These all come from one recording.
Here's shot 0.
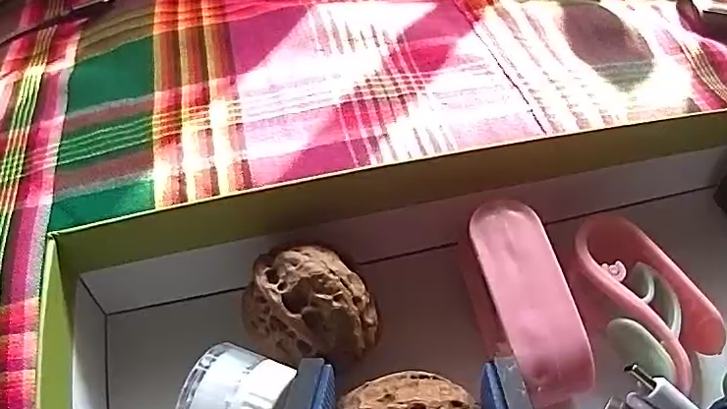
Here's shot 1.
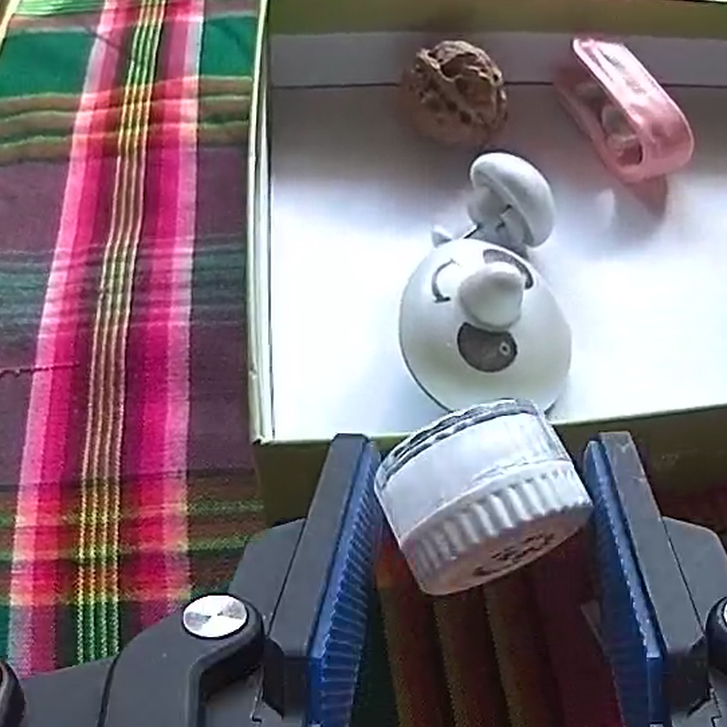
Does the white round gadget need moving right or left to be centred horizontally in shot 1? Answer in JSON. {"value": "left"}
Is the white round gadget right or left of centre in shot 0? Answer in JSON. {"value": "left"}
